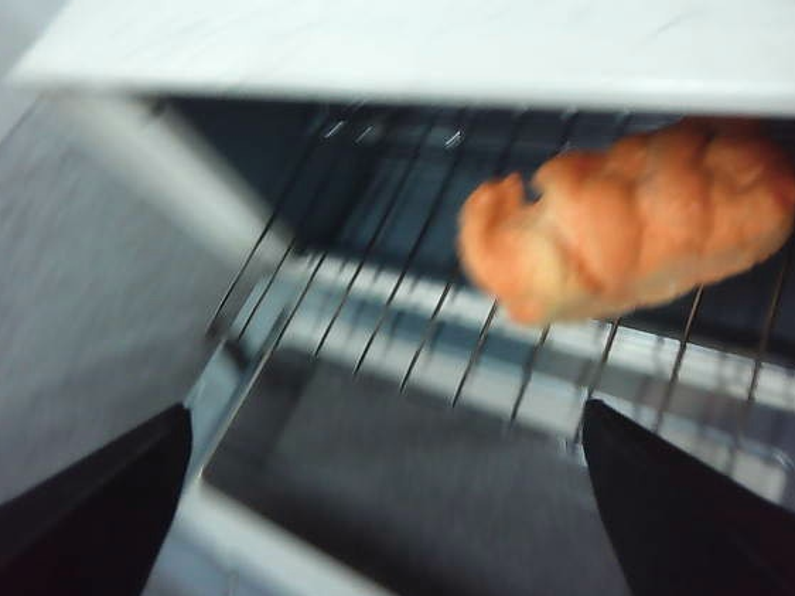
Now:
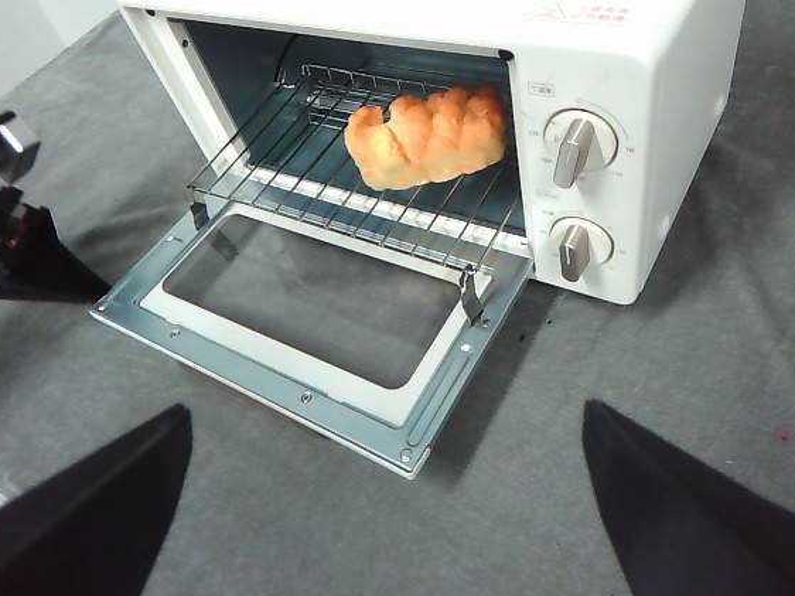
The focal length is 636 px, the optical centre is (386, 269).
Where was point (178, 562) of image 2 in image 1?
out of view
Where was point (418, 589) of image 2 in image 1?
out of view
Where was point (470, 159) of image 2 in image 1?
[726, 266]
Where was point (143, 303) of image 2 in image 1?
[176, 522]
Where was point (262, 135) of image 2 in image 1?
[310, 205]
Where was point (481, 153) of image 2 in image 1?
[749, 252]
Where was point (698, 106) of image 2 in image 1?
out of view
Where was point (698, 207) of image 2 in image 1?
out of view
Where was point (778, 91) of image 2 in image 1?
out of view
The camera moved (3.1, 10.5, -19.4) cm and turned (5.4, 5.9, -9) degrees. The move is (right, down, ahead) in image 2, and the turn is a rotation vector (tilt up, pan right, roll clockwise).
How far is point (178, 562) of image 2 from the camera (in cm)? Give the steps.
Match in image 1: out of view, so can't triangulate
Depth ≈ 38.4 cm
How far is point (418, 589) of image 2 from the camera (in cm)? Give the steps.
Match in image 1: out of view, so can't triangulate
Depth ≈ 34.4 cm
